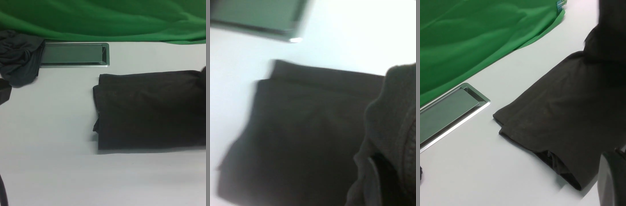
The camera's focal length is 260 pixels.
(1) Please determine how far apart point (319, 144) and point (329, 21) are.
(A) 15.0 cm (B) 21.7 cm
Solution: B
(2) What depth does the camera see point (319, 144) at?
(A) 38.5 cm (B) 67.9 cm
Solution: A
(3) Is the distance from the camera to point (329, 21) greater than the distance to the shirt at pixel (303, 134)?
(A) Yes (B) No
Solution: A
(4) What's the distance from my viewpoint to point (343, 97)?
(A) 40.1 cm (B) 20.5 cm
Solution: A
(5) what is distance of point (359, 92) to the camera
(A) 11.8 cm (B) 39.8 cm (C) 21.7 cm (D) 73.0 cm
Solution: B
(6) What's the depth to point (293, 119)?
(A) 40.9 cm (B) 75.8 cm
Solution: A
